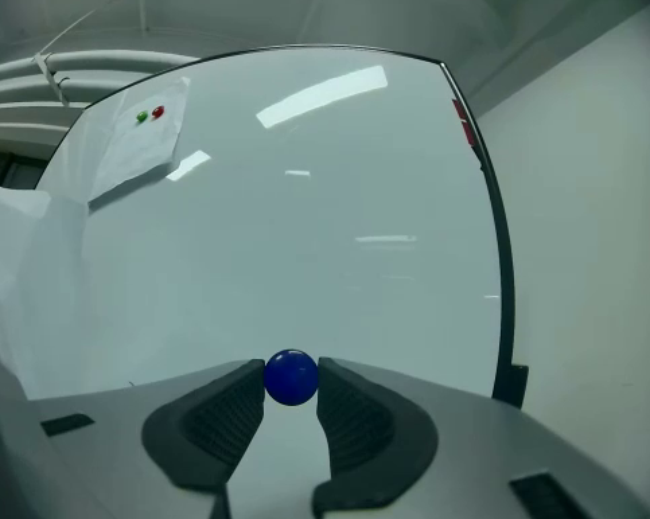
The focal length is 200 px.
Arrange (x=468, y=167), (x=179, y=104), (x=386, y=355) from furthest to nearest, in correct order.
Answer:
1. (x=179, y=104)
2. (x=468, y=167)
3. (x=386, y=355)

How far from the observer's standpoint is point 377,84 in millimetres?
285

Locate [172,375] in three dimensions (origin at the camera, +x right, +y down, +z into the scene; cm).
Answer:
(-15.2, 12.2, 15.7)

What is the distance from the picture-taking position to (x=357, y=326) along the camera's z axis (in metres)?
0.180

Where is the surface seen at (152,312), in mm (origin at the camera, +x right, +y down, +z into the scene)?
(-188, 60, 174)

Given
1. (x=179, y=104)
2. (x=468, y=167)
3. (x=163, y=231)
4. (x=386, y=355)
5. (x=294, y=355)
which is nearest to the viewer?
(x=294, y=355)

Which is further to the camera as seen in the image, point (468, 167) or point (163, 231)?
point (468, 167)

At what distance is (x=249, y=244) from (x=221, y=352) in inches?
4.41

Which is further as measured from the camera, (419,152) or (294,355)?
(419,152)

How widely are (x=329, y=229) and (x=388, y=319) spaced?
0.341 feet

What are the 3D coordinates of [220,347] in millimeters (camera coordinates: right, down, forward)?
(-98, 85, 169)

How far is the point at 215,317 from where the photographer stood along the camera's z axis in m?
0.176

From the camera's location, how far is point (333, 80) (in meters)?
0.286

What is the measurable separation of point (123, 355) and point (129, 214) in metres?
0.194

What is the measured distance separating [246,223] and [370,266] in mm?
135

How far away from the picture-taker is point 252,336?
173mm

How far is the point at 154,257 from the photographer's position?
19.2 centimetres

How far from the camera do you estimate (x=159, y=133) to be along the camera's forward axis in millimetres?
249

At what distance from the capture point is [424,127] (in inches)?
10.05

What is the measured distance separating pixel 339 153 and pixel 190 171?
201mm

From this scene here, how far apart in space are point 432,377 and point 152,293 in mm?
305

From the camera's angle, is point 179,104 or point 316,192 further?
point 179,104

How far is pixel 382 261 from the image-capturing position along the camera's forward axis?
19.8cm
